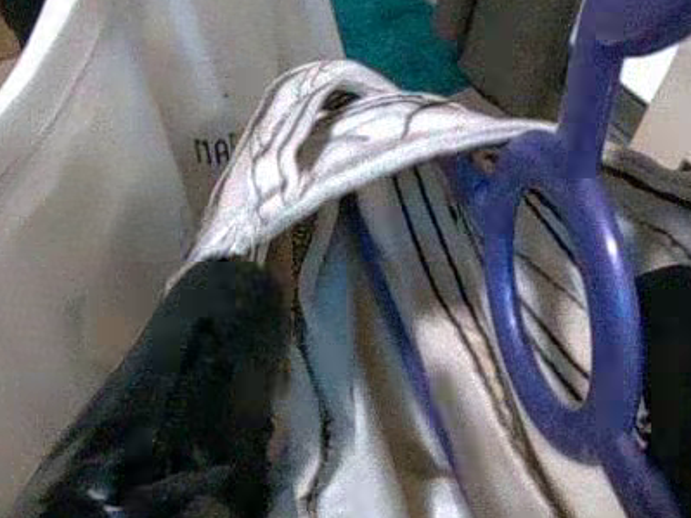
Seen from the camera, of the surface at (286, 205) and the surface at (667, 281) the further one is the surface at (286, 205).
The actual distance between the surface at (570, 90) and the surface at (667, 281) is close to 1.1 inches.
The camera is separated from the surface at (587, 106) by 3.0 inches.
